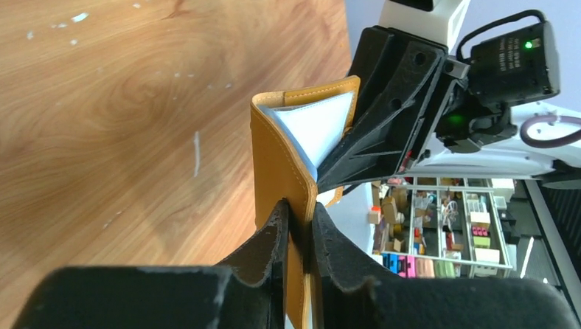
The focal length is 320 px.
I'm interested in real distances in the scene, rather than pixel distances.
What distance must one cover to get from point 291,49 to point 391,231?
4.784m

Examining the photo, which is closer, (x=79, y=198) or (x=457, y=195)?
(x=79, y=198)

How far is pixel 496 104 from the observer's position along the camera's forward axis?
27.0 centimetres

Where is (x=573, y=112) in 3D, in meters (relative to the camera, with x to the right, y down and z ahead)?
(0.339, -0.062, 0.364)

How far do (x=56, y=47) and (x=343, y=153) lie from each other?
0.161 meters

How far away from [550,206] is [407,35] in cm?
541.8

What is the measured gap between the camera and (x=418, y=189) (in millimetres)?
5181

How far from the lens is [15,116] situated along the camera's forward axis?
135mm

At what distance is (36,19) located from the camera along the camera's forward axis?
0.466ft

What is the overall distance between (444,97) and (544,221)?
5.261 metres

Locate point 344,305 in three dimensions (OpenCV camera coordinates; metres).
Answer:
(0.008, 0.020, 0.045)

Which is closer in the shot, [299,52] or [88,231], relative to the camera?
[88,231]

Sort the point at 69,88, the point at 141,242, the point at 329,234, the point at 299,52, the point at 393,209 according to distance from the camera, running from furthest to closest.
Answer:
the point at 393,209 > the point at 299,52 > the point at 141,242 > the point at 69,88 > the point at 329,234

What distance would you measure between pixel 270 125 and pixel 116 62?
0.326 feet

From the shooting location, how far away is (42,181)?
0.144m

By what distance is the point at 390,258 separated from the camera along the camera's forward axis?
418.4 centimetres

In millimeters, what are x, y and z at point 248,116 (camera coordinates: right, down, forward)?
(-39, -44, 302)

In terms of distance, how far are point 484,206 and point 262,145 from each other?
17.635 ft

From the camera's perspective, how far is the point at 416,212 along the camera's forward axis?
15.992ft

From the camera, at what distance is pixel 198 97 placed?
0.238 m

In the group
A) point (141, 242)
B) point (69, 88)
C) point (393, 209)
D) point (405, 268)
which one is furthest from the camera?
point (393, 209)

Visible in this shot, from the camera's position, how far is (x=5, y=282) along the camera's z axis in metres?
0.132

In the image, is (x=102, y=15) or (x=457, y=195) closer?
(x=102, y=15)
